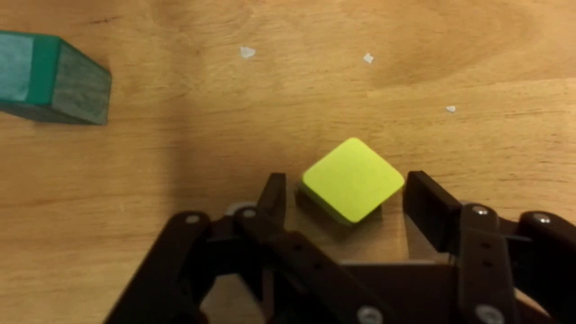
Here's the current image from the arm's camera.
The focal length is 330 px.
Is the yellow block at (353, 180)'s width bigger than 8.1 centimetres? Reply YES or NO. NO
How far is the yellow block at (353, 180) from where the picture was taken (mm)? 164 millimetres or so.
